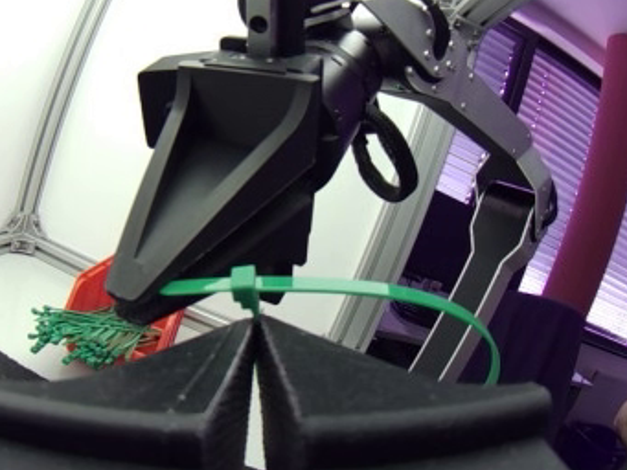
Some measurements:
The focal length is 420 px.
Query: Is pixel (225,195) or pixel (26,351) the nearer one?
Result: pixel (225,195)
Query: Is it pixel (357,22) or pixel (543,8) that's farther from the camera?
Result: pixel (543,8)
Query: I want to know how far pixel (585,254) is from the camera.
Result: around 198.6 centimeters
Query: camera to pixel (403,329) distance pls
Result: around 141.1 centimeters
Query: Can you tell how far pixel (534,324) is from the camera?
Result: around 97.5 centimeters
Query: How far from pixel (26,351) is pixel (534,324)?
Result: around 110.2 centimeters
